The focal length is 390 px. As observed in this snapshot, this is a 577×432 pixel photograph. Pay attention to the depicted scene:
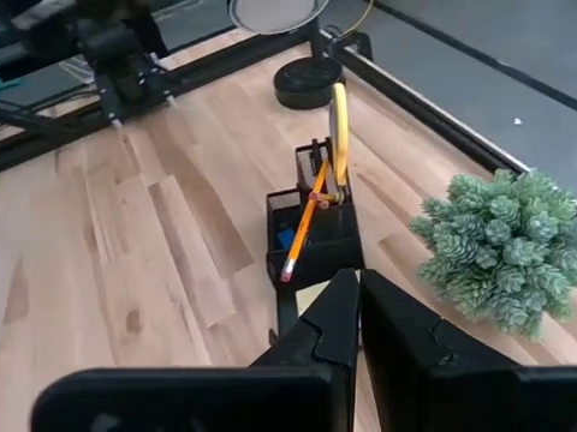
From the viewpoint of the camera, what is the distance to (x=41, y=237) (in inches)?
23.12

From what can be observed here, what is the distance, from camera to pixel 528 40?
217.4 centimetres

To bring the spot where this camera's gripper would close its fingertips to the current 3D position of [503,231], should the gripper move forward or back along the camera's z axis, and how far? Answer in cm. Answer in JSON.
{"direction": "forward", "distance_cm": 16.8}

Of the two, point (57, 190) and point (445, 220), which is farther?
point (57, 190)

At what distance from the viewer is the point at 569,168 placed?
1.522 meters

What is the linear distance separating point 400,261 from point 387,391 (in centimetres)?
37.0

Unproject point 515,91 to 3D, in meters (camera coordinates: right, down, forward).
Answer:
(1.167, -0.642, 1.902)

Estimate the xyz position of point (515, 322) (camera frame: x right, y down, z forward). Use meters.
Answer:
(0.167, 0.078, 0.271)

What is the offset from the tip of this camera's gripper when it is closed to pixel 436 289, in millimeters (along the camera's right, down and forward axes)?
(112, 47, 231)

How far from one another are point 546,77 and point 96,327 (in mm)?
2314

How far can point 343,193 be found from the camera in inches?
16.19

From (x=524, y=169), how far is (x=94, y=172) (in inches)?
25.11

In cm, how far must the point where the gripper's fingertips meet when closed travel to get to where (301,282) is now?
33.4

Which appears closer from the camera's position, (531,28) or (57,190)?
(57,190)

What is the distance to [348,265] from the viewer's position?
0.424 meters

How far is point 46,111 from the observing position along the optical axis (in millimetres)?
821

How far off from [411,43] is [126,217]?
236.4cm

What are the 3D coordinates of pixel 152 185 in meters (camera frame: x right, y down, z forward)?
(-0.203, -0.046, 0.609)

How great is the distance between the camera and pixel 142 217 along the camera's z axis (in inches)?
22.36

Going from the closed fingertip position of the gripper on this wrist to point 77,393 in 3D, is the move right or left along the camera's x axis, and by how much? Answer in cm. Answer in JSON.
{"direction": "left", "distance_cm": 4.0}

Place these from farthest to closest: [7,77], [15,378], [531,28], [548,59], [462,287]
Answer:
[531,28], [548,59], [7,77], [15,378], [462,287]

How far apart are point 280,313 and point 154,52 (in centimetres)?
72.3

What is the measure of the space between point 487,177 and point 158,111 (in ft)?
1.900

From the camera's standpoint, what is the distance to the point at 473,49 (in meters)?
2.193

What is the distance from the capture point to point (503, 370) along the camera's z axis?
0.116 ft

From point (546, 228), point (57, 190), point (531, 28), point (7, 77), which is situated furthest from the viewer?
point (531, 28)
